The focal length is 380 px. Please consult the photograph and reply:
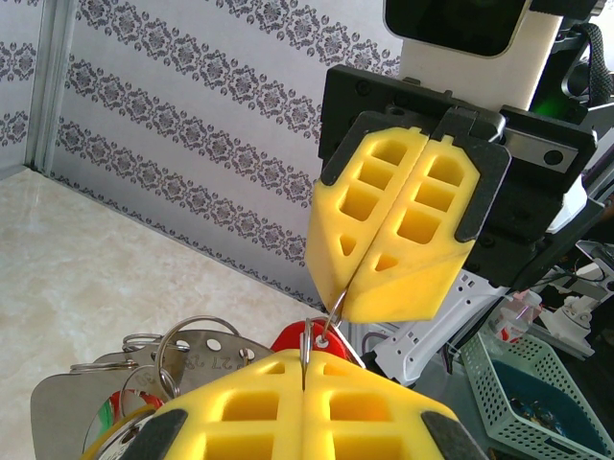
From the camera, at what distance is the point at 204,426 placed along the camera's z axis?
0.060 meters

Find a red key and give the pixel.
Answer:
[288, 342]

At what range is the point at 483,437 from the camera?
0.721 meters

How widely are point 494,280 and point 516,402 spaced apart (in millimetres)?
849

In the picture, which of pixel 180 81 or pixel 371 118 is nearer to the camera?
pixel 371 118

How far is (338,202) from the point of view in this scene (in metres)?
0.119

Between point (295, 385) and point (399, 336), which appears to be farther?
point (399, 336)

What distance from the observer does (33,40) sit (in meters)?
0.684

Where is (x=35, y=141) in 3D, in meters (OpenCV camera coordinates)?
(-0.564, -0.195, 0.793)

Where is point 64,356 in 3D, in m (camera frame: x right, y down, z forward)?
(-0.314, 0.163, 0.496)

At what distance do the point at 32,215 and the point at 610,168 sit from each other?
1038 mm

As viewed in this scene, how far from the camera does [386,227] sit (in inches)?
4.43

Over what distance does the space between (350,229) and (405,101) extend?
0.215 ft

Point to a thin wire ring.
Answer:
[331,321]

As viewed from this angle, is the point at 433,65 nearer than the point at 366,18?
Yes

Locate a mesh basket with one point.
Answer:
(537,383)

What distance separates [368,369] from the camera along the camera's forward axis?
53.8 centimetres

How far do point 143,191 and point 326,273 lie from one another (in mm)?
818

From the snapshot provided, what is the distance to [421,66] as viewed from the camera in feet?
0.487

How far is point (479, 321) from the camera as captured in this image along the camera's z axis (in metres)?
0.852
